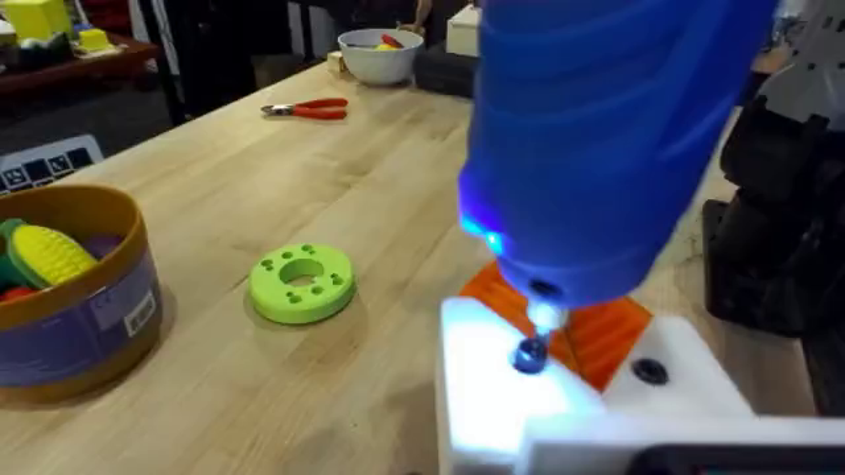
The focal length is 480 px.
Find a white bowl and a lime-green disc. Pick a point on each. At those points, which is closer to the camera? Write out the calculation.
White bowl: pixel (380, 56), depth ≈ 80.9 cm
Lime-green disc: pixel (301, 281), depth ≈ 42.7 cm
Comparison: 42.7 < 80.9
Closer to the camera: lime-green disc
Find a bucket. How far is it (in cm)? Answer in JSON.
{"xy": [66, 317], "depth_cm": 28.9}
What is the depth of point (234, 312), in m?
0.401
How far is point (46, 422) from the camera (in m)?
0.315
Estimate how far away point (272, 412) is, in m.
0.325
